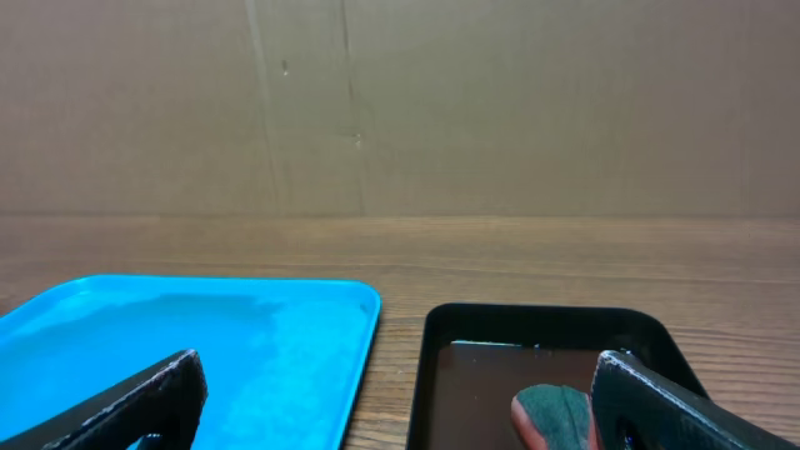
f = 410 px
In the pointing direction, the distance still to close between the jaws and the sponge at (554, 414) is 117mm.
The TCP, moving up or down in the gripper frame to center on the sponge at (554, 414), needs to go 153mm down.
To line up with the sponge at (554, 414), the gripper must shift right.
